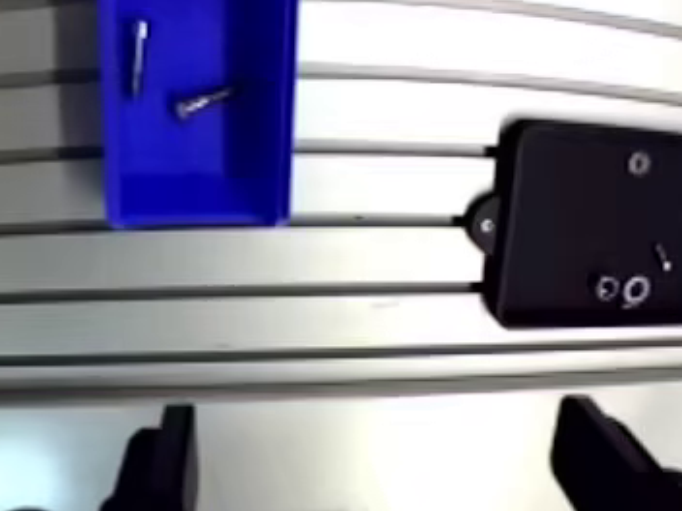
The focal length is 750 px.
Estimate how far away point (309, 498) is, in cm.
58.1
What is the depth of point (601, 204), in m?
0.486
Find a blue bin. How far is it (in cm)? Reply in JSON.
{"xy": [196, 173], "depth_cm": 46.4}
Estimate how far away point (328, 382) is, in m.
0.543
